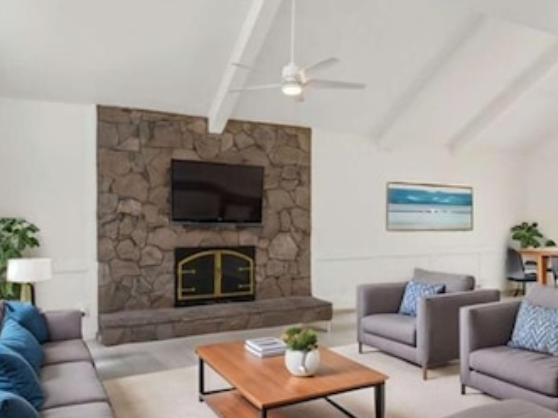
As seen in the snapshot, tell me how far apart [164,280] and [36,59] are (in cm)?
280

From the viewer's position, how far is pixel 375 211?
24.5ft

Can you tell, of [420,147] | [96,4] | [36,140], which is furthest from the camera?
[420,147]

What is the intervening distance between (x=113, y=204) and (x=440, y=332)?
151 inches

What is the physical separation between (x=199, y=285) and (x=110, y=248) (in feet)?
3.97

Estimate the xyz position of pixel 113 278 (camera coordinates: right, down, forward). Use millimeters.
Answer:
(-1967, 840, 5425)

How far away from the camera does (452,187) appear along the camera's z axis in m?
8.32

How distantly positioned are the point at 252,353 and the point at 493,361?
1.74m

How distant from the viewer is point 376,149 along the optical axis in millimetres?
7537

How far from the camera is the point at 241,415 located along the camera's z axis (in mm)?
3090

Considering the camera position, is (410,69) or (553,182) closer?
(410,69)

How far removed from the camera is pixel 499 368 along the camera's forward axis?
3264 millimetres

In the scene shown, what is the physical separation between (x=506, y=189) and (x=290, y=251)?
4868mm

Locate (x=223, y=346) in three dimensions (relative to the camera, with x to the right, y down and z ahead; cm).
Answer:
(-44, 109, 359)

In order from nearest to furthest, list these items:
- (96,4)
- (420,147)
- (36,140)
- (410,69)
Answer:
(96,4) → (36,140) → (410,69) → (420,147)

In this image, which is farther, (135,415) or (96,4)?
(96,4)

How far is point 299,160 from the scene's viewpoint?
267 inches

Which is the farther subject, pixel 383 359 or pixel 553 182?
pixel 553 182

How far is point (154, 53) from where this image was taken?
4984mm

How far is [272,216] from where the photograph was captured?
6.52 meters

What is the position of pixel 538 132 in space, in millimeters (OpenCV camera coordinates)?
(4652, -1354, 8571)

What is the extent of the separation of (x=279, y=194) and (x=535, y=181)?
18.1 feet

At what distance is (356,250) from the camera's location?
727 centimetres
